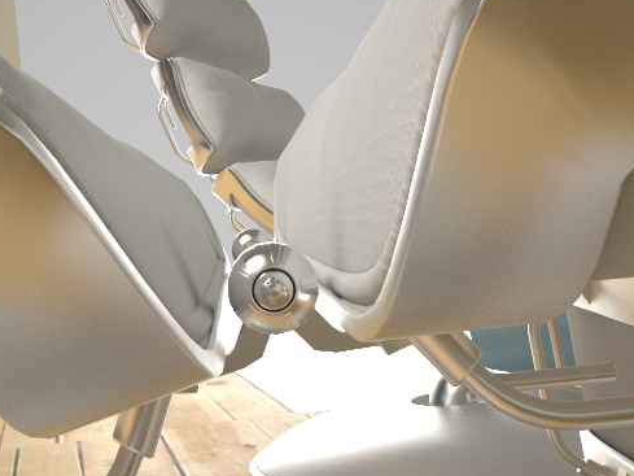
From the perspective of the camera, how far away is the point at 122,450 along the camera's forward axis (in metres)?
0.22

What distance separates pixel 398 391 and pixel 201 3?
877 mm

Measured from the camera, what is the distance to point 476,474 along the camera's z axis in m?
1.28

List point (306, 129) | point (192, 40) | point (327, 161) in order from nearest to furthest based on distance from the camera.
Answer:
point (327, 161)
point (306, 129)
point (192, 40)

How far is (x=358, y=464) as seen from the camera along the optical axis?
4.41 ft

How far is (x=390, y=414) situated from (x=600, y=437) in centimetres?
88

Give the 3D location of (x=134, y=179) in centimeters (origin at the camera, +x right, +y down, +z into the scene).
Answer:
(-4, -1, 25)

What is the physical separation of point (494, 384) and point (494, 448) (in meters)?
1.13

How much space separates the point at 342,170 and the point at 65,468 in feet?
4.76

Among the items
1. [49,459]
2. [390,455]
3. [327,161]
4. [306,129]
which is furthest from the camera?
[49,459]

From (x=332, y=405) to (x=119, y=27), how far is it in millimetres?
804

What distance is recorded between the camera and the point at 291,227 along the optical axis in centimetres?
48

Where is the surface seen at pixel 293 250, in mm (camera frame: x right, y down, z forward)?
(-5, 3, 250)

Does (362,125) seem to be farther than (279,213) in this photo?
No

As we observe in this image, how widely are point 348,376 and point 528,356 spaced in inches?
14.2

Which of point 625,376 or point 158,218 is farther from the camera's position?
point 625,376

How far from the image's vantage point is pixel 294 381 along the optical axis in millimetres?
2232

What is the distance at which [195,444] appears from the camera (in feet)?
5.60

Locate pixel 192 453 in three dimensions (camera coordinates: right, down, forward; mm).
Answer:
(-179, 307, 1645)

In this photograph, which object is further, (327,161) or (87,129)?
(327,161)

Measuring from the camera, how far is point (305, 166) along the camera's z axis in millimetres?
382

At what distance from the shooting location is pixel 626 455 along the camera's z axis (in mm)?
562

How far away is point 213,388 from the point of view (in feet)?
7.37
